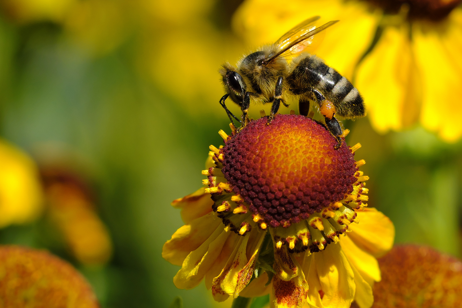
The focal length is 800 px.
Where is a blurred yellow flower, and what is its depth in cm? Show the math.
Pixel: (76, 216)
Edge pixels: (49, 166), (101, 263)
Span in pixels = sqrt((101 - 49)**2 + (263 - 166)**2) = 110 px
Physical span ~ 1.7 cm
Depth = focal length * physical span / span in pixels = 800 * 1.7 / 110 = 12.4 cm
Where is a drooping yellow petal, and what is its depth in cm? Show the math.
Pixel: (389, 81)
Edge pixels: (389, 129), (390, 26)
Span in pixels = sqrt((390 - 389)**2 + (129 - 26)**2) = 103 px
Physical span ~ 1.2 cm
Depth = focal length * physical span / span in pixels = 800 * 1.2 / 103 = 9.3 cm
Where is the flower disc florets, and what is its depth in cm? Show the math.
Pixel: (287, 182)
Edge pixels: (209, 154), (366, 204)
Span in pixels = sqrt((366 - 209)**2 + (204 - 154)**2) = 165 px
Physical span ~ 1.4 cm
Depth = focal length * physical span / span in pixels = 800 * 1.4 / 165 = 6.8 cm
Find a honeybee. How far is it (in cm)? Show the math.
Pixel: (291, 79)
Edge pixels: (222, 66), (359, 93)
Span in pixels = sqrt((359 - 222)**2 + (93 - 66)**2) = 140 px
Physical span ~ 1.5 cm
Depth = focal length * physical span / span in pixels = 800 * 1.5 / 140 = 8.6 cm
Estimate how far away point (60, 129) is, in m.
0.15
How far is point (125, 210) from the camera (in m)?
0.14
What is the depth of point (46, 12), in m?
0.13
